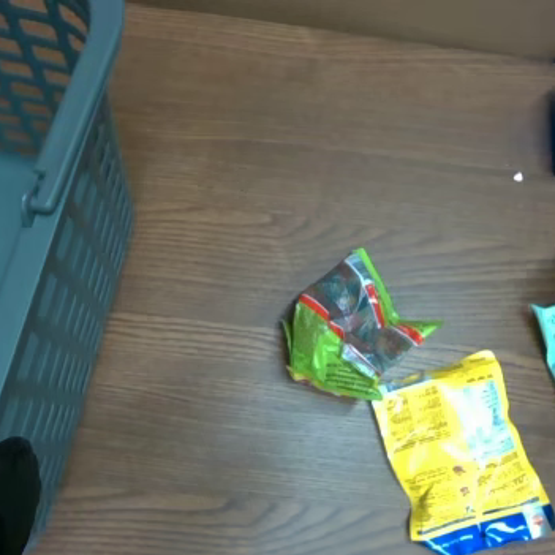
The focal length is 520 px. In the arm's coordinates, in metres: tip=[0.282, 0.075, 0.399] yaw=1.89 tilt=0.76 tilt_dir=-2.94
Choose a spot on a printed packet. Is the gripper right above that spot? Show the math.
Printed packet: pixel (468, 481)
Going straight down, the gripper lands at: (253, 449)
Offset right in the picture ≈ 0.201 m
Offset up in the picture ≈ -0.027 m
Picture right, in the arm's axes = (cos(yaw), sin(yaw)) = (cos(1.89), sin(1.89)) = (-0.314, 0.949)
Picture up, in the arm's axes = (-sin(yaw), cos(yaw)) = (-0.949, -0.314)
Move = offset right × picture right + offset up × picture up = 0.201 × (-0.314, 0.949) + (-0.027) × (-0.949, -0.314) = (-0.037, 0.199) m
Goal = tip + move = (0.282, 0.075) + (-0.037, 0.199) = (0.245, 0.274) m
Distance to move = √((-0.037)² + 0.199²) = 0.202 m
Lined up (within 0.02 m)? 0.202 ≥ 0.02, so no
